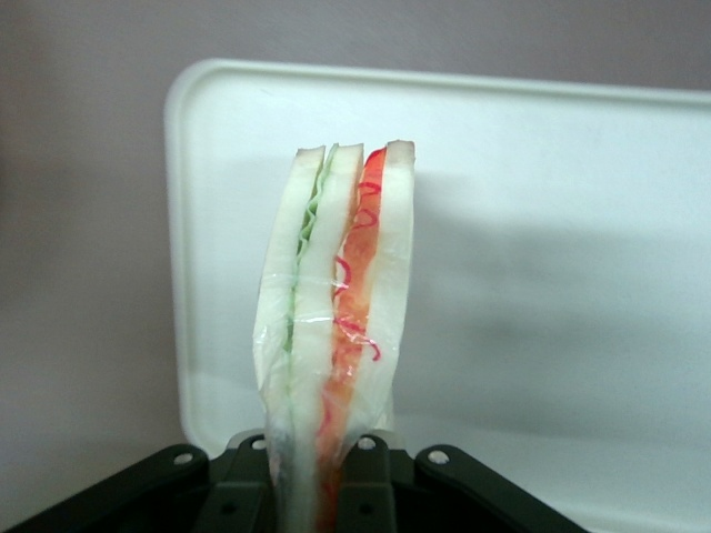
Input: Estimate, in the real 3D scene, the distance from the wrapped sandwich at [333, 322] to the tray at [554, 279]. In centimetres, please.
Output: about 17.4 cm
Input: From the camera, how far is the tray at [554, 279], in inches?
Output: about 9.7 in
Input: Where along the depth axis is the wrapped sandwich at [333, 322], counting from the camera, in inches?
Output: about 4.7 in
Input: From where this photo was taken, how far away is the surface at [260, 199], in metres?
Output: about 0.258 m
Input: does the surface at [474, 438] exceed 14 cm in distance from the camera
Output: yes
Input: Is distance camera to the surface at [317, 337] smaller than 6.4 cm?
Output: no
